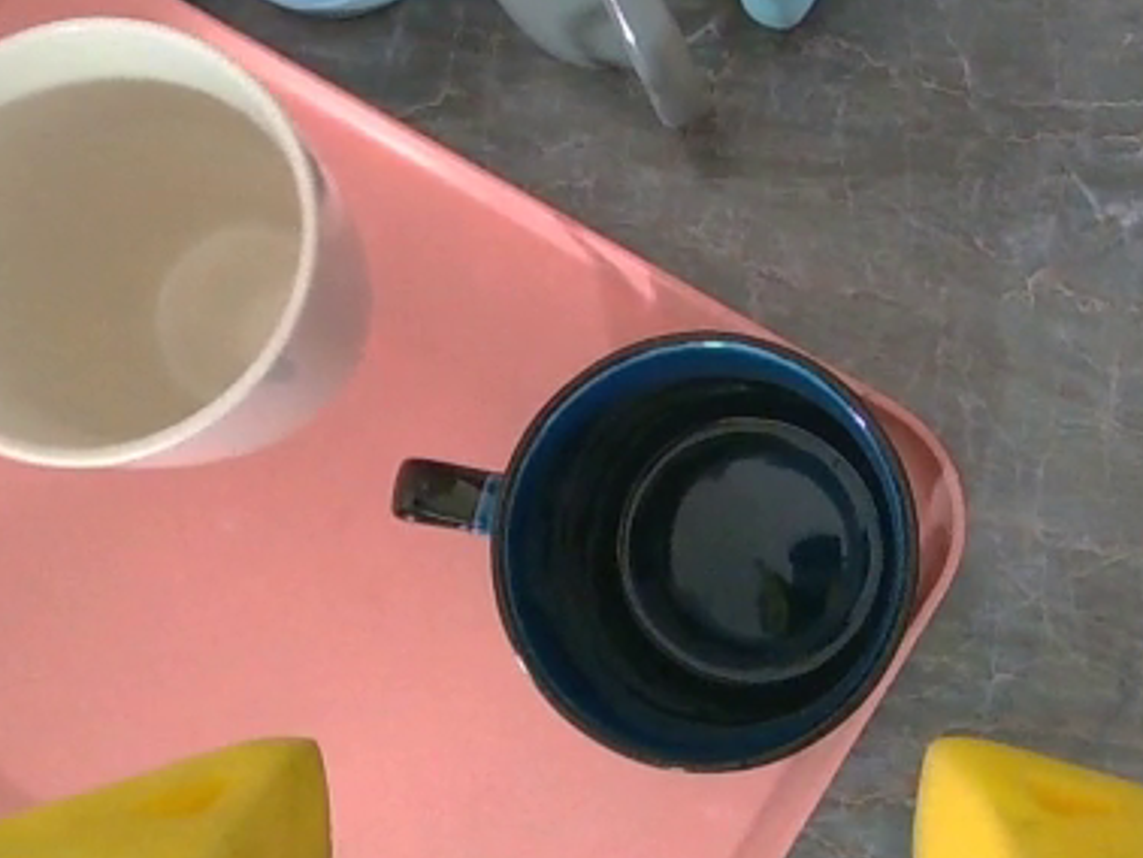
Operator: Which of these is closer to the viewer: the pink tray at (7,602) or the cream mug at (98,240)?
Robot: The cream mug.
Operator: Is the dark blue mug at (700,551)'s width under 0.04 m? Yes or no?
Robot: No.
